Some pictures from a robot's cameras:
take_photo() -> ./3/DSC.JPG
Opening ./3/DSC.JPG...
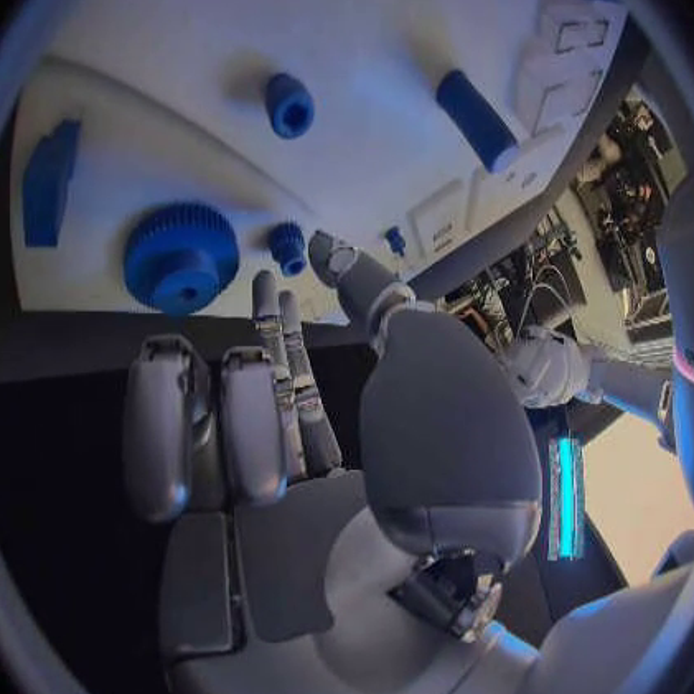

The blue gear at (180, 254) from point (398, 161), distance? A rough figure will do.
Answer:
5 inches
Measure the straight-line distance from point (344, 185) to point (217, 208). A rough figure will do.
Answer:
3 inches
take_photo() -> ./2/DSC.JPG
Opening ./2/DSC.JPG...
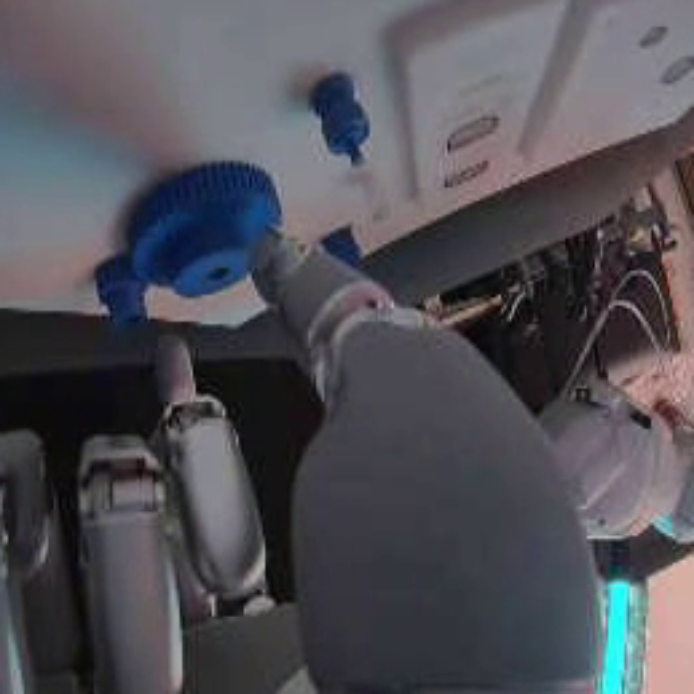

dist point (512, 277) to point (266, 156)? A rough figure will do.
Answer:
54 inches
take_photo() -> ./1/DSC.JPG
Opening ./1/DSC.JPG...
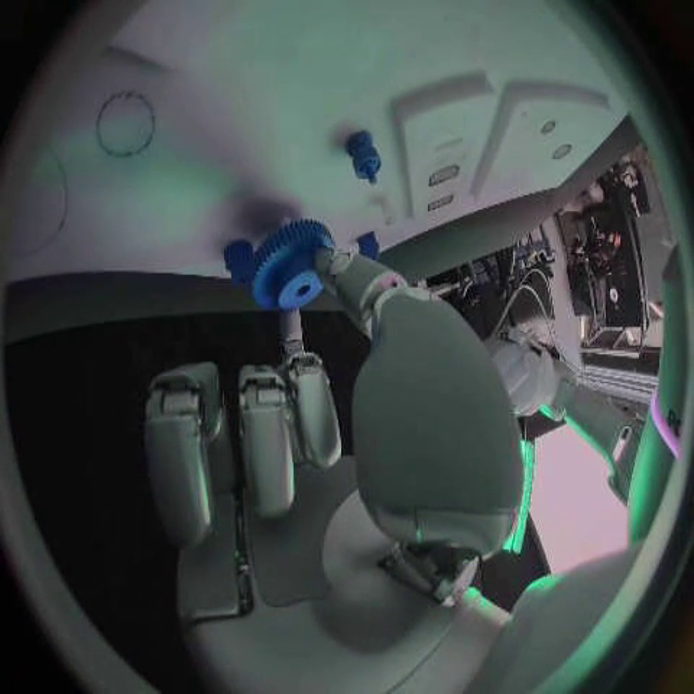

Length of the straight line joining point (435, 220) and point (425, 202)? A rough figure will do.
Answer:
2 inches
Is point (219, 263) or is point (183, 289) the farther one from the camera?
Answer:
Point (183, 289)
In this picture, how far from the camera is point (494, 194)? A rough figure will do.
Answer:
6 inches
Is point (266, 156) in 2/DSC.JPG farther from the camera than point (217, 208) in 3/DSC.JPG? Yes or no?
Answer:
Yes
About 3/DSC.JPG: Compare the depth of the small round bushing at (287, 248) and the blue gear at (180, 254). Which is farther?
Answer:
The small round bushing
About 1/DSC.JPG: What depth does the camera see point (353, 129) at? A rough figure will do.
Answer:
3 inches
